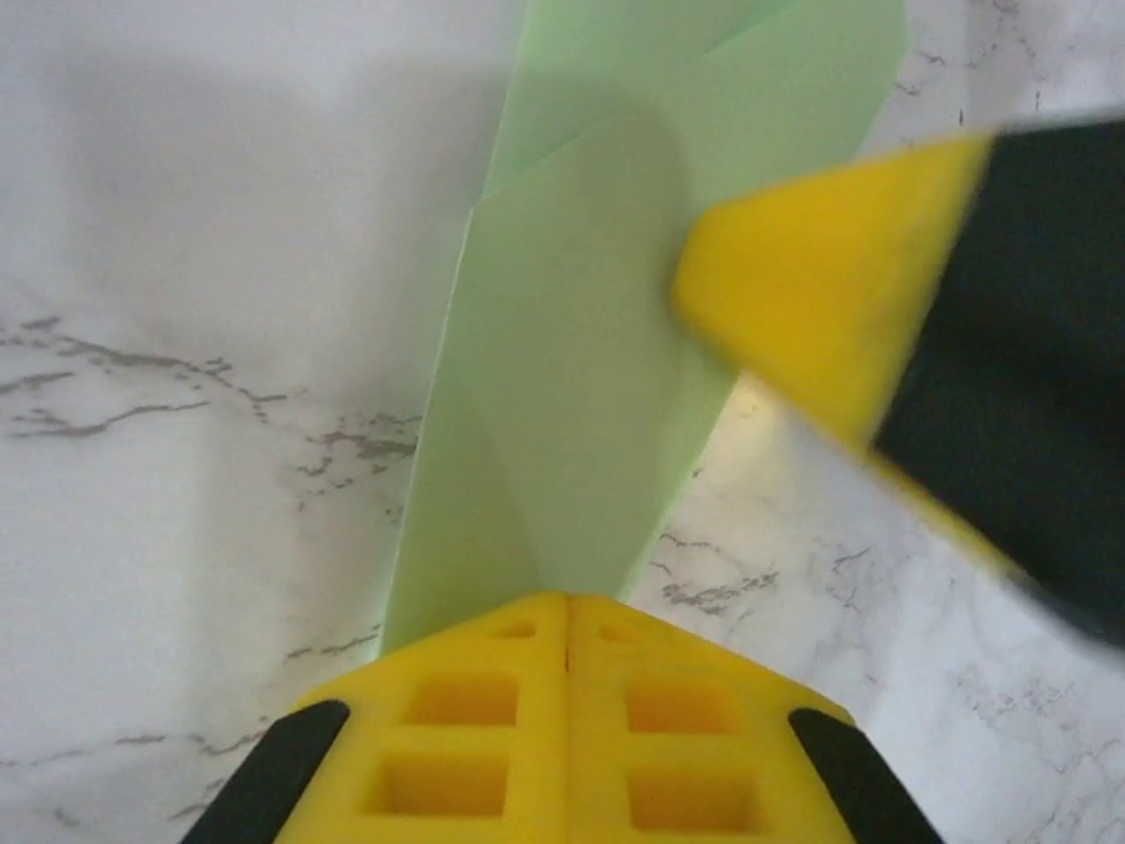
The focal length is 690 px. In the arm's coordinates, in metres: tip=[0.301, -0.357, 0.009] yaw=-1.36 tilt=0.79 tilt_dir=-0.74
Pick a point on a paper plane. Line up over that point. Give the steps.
Paper plane: pixel (563, 350)
Going straight down, the gripper lands at: (561, 630)
Offset right in the picture ≈ -0.001 m
Offset up in the picture ≈ 0.039 m
Picture right, in the arm's axes = (cos(yaw), sin(yaw)) = (cos(-1.36), sin(-1.36)) = (0.209, -0.978)
Picture up, in the arm's axes = (-sin(yaw), cos(yaw)) = (0.978, 0.209)
Move = offset right × picture right + offset up × picture up = -0.001 × (0.209, -0.978) + 0.039 × (0.978, 0.209) = (0.038, 0.009) m
Target = tip + move = (0.301, -0.357) + (0.038, 0.009) = (0.339, -0.348) m
Distance to move = √(0.038² + 0.009²) = 0.039 m
Lined up to begin with (within 0.02 m)? 0.039 ≥ 0.02, so no
